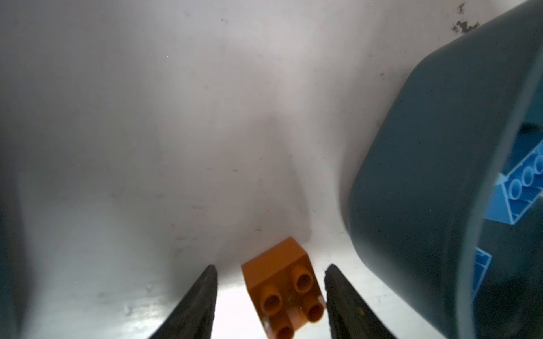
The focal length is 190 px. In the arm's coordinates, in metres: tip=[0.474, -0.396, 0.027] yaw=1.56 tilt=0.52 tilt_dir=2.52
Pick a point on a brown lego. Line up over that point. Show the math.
Brown lego: pixel (283, 288)
Going straight down, the gripper lands at: (268, 275)
Error right in the image ≈ 0.005 m
Error up in the image ≈ -0.002 m
Image right, in the arm's axes = (cos(yaw), sin(yaw)) = (cos(1.56), sin(1.56)) = (0.011, 1.000)
Image up, in the arm's axes = (-sin(yaw), cos(yaw)) = (-1.000, 0.011)
Move = error right * image right + error up * image up = 0.005 * (0.011, 1.000) + (-0.002) * (-1.000, 0.011) = (0.002, 0.005) m
Goal = tip + move = (0.474, -0.396) + (0.002, 0.005) = (0.476, -0.391) m
Length of the move = sqrt(0.002^2 + 0.005^2) = 0.005 m
Lined up already (within 0.02 m)? 0.005 < 0.02, so yes
